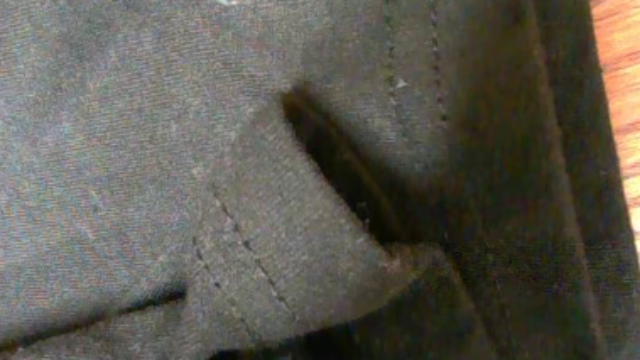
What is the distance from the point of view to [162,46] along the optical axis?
8.6 centimetres

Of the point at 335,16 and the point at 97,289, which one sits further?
the point at 97,289

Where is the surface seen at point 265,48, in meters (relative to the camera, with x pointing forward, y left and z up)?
(0.083, 0.008, 0.020)

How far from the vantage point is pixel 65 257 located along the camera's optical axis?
10.0cm

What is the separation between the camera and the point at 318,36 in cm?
8.0

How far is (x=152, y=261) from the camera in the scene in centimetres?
9.6

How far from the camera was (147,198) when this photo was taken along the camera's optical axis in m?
0.093

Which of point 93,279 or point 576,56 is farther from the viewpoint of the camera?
point 93,279

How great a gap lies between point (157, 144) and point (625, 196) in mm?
72

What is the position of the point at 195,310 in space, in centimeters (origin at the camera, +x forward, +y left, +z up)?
(9.0, 2.1, -2.1)

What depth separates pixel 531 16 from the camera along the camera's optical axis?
7.7cm

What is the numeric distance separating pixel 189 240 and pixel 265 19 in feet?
0.129

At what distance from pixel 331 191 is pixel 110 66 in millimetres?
43

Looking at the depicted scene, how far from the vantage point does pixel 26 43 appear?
90 mm

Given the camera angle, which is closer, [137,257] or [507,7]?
[507,7]

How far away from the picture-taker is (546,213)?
0.084 m

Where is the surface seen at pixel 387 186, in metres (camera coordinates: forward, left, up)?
(0.086, -0.010, -0.001)

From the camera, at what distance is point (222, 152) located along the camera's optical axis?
89mm

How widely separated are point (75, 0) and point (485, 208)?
7.3 cm

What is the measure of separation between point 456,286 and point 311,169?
0.030 metres

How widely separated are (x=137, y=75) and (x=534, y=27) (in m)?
0.061
